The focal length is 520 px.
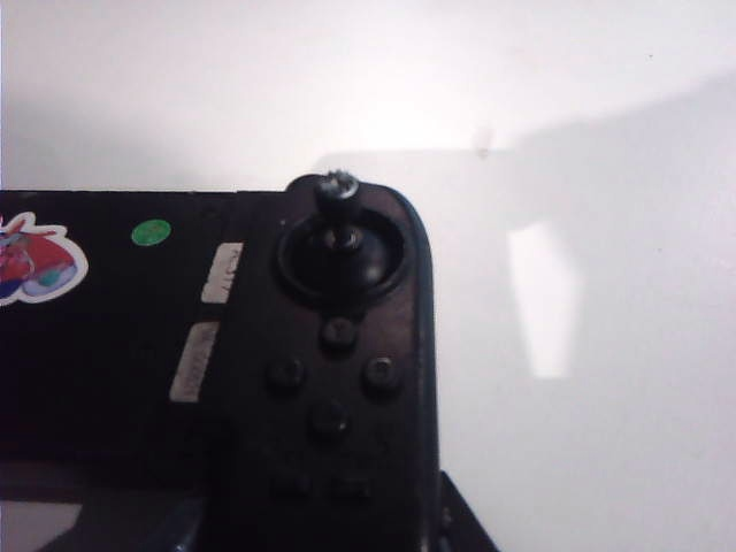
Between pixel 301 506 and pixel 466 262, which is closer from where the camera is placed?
pixel 301 506

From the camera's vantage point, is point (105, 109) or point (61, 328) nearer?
point (61, 328)

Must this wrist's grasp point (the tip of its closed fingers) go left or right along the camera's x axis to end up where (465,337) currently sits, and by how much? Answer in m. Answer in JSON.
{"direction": "right", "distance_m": 0.034}

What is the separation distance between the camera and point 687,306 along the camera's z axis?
0.15m

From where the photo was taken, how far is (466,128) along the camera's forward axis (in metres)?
0.19

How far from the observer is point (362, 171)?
0.18 meters

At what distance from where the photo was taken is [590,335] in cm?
14.3

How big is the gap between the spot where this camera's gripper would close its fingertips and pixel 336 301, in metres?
0.03

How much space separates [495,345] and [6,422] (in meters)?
0.11

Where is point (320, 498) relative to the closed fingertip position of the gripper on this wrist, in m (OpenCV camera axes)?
(0.001, -0.004, -0.019)

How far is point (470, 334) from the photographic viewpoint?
145mm

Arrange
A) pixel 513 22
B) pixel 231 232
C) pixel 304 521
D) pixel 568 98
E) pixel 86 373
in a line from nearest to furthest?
1. pixel 304 521
2. pixel 86 373
3. pixel 231 232
4. pixel 568 98
5. pixel 513 22

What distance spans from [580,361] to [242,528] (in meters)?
0.10

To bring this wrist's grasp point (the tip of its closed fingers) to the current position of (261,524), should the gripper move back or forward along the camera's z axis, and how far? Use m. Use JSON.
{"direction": "back", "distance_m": 0.020}

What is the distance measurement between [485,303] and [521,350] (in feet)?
0.06

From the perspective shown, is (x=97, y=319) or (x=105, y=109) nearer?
(x=97, y=319)

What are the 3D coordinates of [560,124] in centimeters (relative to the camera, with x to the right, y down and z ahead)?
(6.7, -5.4, 18.9)

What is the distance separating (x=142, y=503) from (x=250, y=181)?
0.11 meters

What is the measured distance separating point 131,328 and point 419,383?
65mm

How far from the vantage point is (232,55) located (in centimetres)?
22.0

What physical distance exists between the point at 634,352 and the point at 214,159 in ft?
0.48

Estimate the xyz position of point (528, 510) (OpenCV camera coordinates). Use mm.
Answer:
(35, 54, 120)

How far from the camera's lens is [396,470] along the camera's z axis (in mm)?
78

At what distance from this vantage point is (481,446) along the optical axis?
128 mm

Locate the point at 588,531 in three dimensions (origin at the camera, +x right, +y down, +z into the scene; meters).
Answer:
(0.048, 0.057, 0.117)

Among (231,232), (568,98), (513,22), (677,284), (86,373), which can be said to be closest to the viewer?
(86,373)

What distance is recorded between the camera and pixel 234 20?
9.24 inches
